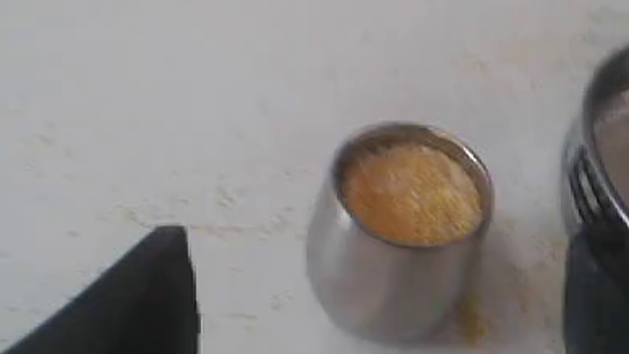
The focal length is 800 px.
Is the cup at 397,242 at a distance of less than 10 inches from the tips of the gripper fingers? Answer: yep
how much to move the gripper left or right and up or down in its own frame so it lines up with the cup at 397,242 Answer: right by 0.3 inches, then down by 3.5 inches
